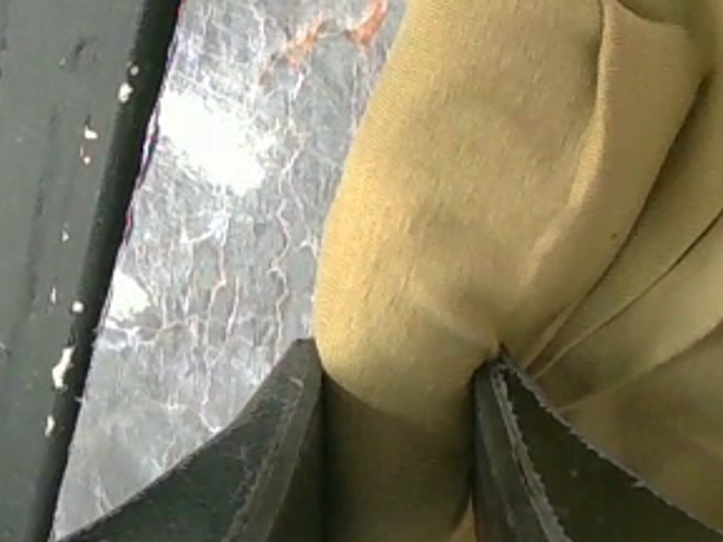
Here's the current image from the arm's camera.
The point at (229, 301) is 0.0 cm above the table.
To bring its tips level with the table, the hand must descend 1.6 cm.
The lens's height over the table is 13.0 cm.
